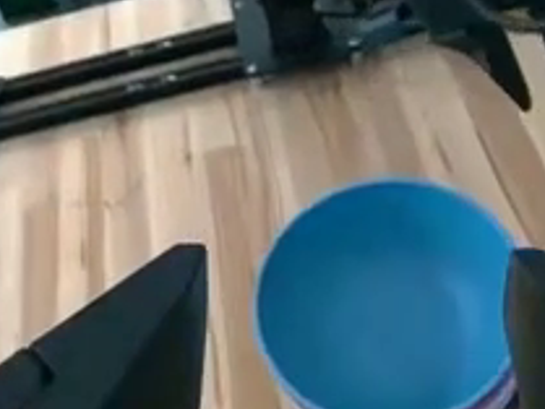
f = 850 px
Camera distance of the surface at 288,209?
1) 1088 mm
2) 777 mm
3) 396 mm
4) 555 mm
2
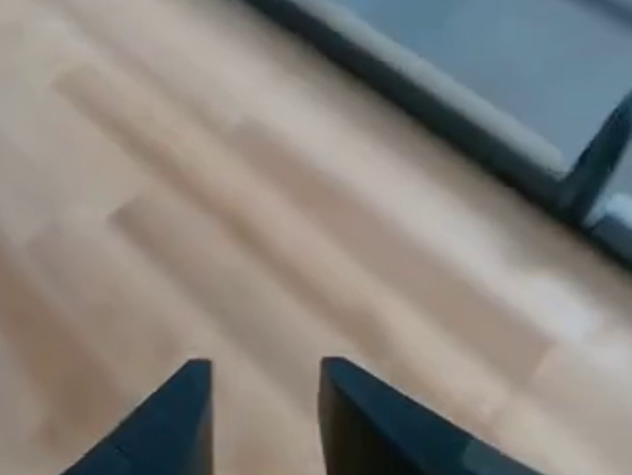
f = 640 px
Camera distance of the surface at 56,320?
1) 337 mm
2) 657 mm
1
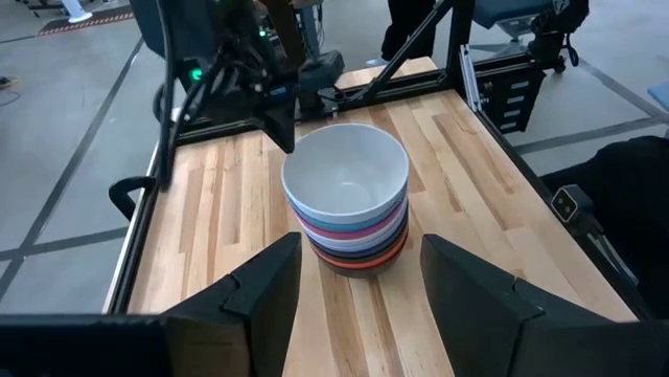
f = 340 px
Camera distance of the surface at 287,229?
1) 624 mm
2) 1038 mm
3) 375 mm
1
